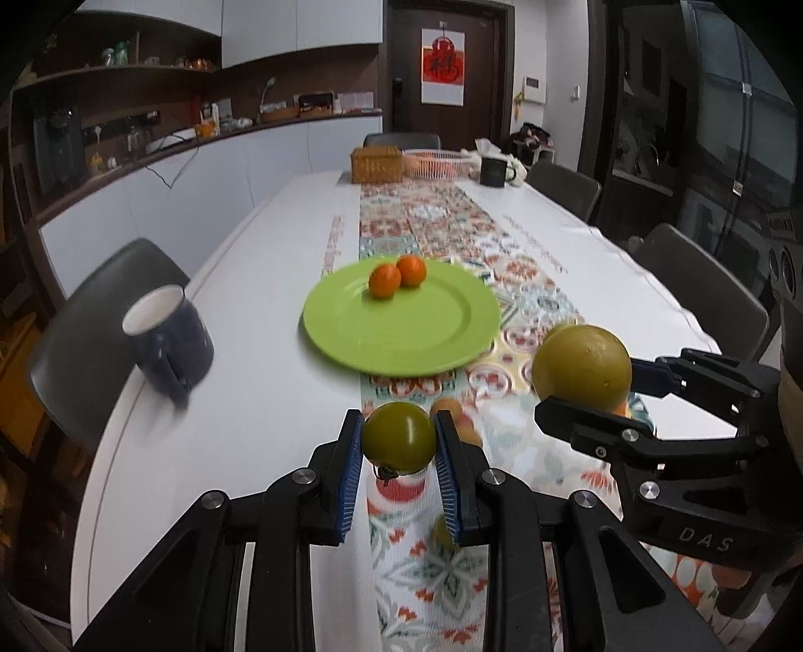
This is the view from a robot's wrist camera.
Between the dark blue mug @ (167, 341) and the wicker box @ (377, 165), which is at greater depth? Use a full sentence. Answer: When the dark blue mug @ (167, 341) and the wicker box @ (377, 165) are compared by camera distance, the farther is the wicker box.
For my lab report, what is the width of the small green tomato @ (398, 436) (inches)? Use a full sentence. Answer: Side to side, the width of the small green tomato @ (398, 436) is about 1.0 in.
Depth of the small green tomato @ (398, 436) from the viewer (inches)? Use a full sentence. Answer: Along the camera's viewing axis, the small green tomato @ (398, 436) is 3.9 in out.
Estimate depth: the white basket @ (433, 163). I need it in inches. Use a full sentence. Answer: Looking through the camera, the white basket @ (433, 163) is about 34.3 in away.
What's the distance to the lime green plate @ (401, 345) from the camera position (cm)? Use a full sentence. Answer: Looking through the camera, the lime green plate @ (401, 345) is about 31.4 cm away.
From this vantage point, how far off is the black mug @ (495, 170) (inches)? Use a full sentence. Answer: Seen from the camera, the black mug @ (495, 170) lies at a depth of 32.9 in.
